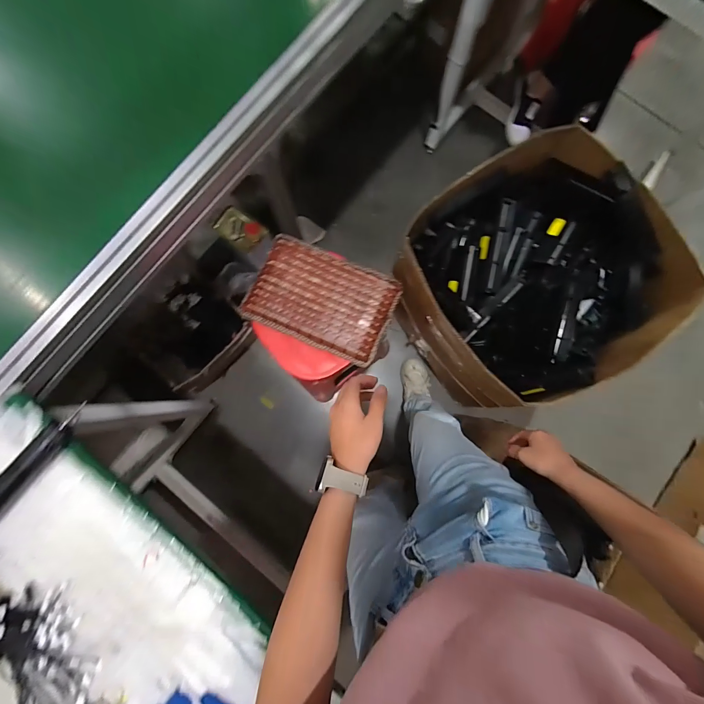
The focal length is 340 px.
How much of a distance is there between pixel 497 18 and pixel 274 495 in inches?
76.45

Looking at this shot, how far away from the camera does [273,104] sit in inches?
23.17

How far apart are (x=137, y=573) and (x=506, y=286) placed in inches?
37.07

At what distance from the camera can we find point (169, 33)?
1170 millimetres

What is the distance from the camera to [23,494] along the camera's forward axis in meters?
0.491

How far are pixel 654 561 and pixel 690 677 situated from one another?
0.114 m

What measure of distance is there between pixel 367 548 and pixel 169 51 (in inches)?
65.13

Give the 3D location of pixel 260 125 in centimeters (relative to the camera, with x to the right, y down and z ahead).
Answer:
(-15.9, -39.4, 59.2)

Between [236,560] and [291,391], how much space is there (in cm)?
60.7

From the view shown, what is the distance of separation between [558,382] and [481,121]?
1128mm

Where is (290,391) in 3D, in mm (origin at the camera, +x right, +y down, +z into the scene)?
(-248, 158, 1370)

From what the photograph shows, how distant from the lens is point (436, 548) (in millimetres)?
405

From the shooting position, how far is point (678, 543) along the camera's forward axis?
328mm

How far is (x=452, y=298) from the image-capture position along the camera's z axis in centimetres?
92.4

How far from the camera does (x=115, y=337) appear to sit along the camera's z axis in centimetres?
110.0

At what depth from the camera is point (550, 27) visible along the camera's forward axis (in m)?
1.287

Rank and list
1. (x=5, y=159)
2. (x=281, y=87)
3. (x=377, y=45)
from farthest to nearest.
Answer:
(x=377, y=45) → (x=5, y=159) → (x=281, y=87)

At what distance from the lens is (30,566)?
483 millimetres

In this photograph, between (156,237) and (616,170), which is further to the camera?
(616,170)

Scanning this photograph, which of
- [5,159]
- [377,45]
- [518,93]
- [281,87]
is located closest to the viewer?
[281,87]

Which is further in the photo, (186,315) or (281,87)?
(186,315)

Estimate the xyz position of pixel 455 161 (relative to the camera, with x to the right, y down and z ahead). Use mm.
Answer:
(440, -810, 1446)

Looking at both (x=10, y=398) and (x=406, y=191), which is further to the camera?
(x=406, y=191)
